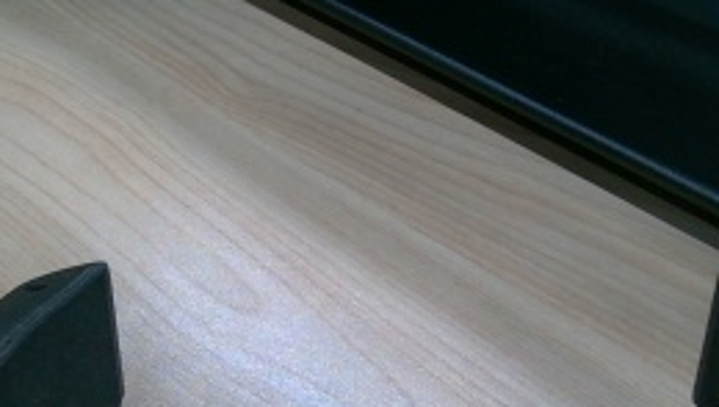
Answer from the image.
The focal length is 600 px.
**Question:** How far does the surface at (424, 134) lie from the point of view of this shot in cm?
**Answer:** 26.1

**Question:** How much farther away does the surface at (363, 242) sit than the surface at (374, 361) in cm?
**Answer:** 3.3

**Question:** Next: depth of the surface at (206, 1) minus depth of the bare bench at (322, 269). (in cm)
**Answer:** 10.8

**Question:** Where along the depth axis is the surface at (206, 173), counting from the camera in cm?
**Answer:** 22.8

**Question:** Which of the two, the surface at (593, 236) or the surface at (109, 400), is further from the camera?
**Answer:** surface at (593, 236)

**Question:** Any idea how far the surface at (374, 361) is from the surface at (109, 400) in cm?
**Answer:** 10.5

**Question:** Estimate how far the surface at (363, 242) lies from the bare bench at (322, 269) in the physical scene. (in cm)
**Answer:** 2.0

